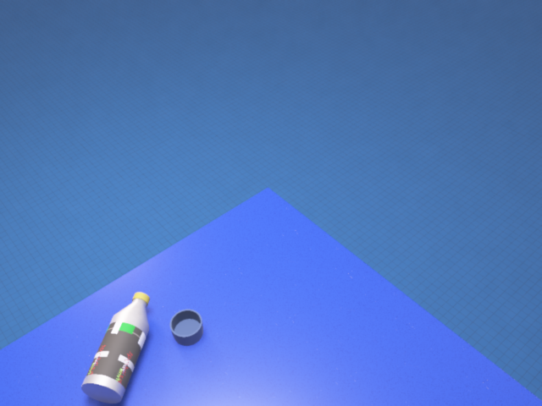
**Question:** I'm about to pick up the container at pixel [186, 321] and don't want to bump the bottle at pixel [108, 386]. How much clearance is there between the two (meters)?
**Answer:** 0.037 meters

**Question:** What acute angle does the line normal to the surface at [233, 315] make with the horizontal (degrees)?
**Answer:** 90°

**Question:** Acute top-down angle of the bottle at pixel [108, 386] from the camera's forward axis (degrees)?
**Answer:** 12°

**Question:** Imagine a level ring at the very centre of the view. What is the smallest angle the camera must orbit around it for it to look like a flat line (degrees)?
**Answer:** 45°

